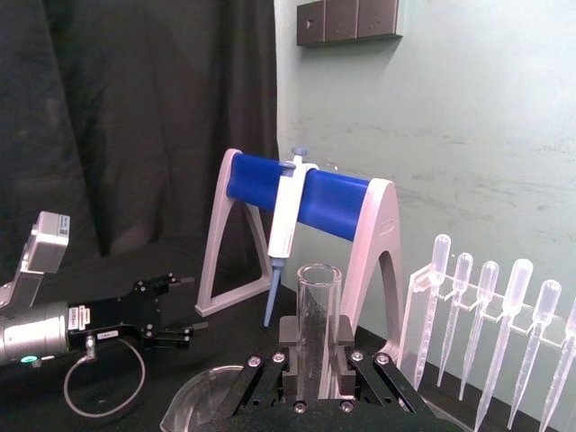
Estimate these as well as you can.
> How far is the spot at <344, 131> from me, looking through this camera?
86.5 cm
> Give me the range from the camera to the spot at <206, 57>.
82.3 cm
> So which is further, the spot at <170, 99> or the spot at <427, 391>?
the spot at <170, 99>
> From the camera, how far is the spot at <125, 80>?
74.3 cm
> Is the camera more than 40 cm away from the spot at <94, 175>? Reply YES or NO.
YES
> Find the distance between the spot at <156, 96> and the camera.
78.9 cm
